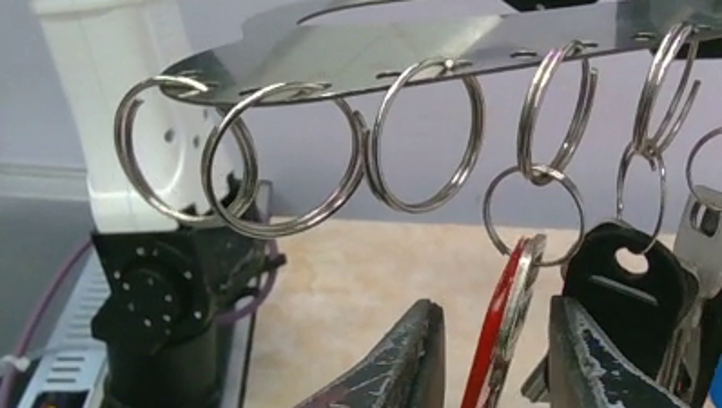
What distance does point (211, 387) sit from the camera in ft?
1.724

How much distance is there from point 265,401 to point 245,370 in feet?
0.115

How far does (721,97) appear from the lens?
29.64 inches

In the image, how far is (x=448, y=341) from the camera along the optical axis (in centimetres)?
60.9

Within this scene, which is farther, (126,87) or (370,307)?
(370,307)

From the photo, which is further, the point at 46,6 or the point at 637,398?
the point at 46,6

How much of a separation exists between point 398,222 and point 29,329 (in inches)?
12.83

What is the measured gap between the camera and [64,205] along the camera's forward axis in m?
0.738

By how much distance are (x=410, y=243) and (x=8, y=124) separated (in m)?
0.370

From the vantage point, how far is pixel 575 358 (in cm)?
11.0

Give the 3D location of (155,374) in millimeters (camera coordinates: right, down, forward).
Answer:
(-117, 100, 490)

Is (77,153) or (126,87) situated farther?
(77,153)

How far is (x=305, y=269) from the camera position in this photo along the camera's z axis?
2.255ft

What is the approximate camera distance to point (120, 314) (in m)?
0.460

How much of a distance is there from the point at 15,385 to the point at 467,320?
0.313 meters

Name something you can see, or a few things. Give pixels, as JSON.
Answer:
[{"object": "red key", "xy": [483, 356]}]

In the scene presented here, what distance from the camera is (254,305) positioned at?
60.9 cm

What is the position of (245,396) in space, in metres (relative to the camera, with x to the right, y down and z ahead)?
(-0.074, 0.129, 0.548)
